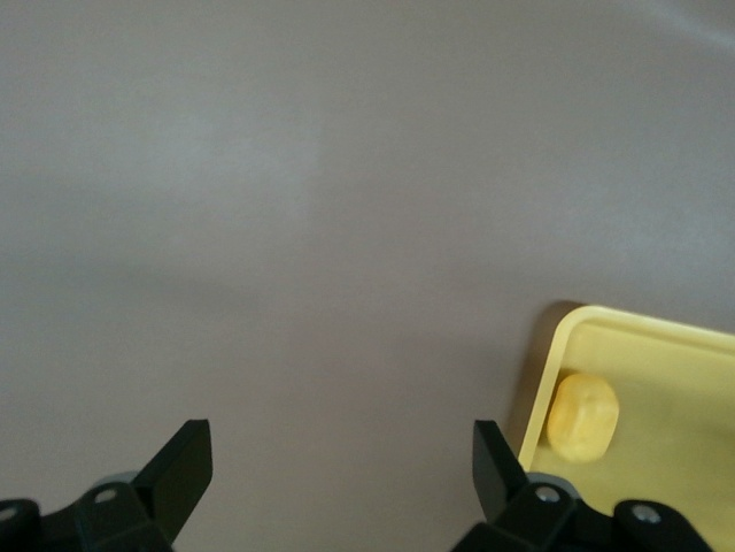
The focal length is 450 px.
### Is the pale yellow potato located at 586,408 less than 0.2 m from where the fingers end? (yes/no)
No.

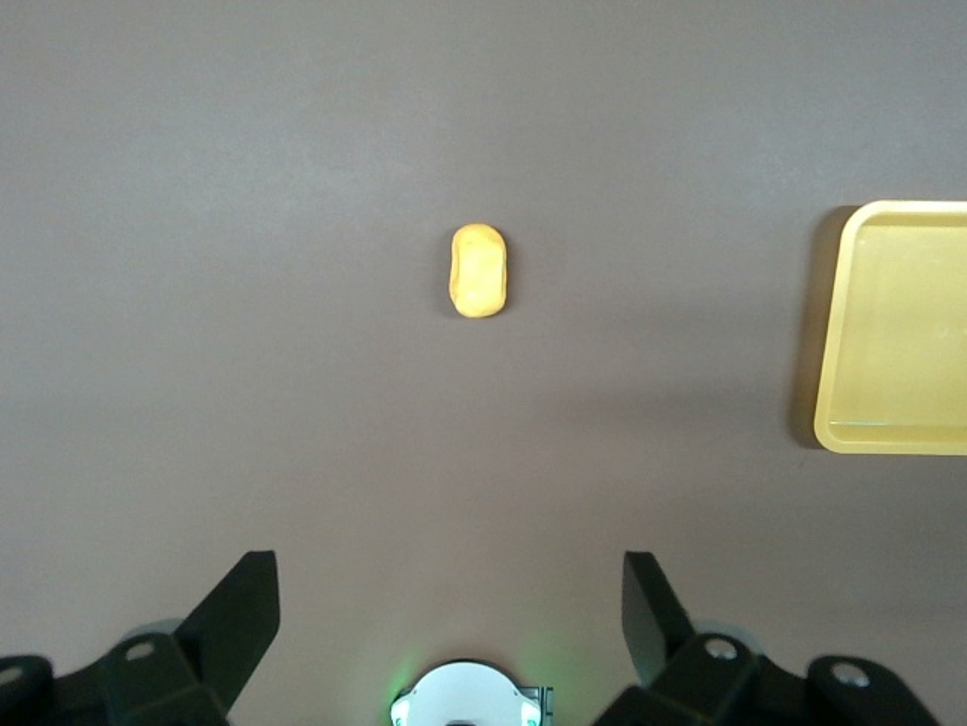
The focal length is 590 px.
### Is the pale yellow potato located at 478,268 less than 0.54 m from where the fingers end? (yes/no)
Yes.

